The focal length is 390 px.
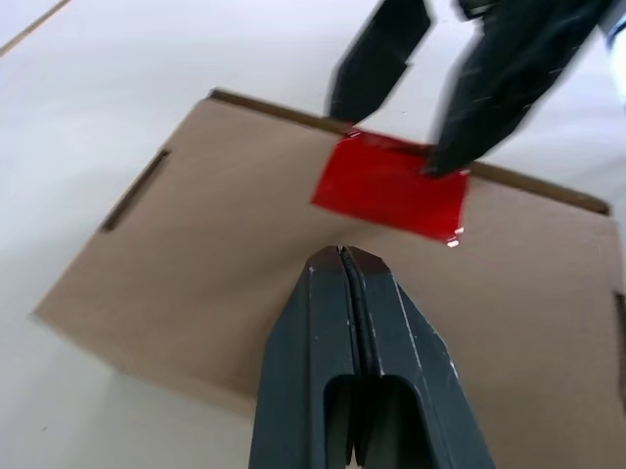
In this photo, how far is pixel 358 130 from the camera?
0.432 ft

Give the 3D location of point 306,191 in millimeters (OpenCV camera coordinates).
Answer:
(-2, -13, 117)

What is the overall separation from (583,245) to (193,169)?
11.7 centimetres

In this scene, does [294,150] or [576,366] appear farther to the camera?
[294,150]

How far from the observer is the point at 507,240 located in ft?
0.360

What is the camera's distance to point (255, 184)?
11.9 centimetres

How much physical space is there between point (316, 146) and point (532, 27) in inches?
2.57

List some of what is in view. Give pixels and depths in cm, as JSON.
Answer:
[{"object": "tape", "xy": [392, 184], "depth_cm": 11.6}]

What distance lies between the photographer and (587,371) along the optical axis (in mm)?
90

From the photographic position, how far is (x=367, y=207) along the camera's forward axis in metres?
0.113

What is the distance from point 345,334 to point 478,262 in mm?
61

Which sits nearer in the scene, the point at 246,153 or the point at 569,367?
the point at 569,367

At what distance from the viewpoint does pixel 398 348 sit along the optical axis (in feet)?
0.198

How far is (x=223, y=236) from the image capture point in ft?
0.356

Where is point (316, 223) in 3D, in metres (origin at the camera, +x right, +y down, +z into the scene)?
(0.001, -0.004, 0.112)

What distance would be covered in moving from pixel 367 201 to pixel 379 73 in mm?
71

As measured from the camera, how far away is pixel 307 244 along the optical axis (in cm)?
10.7
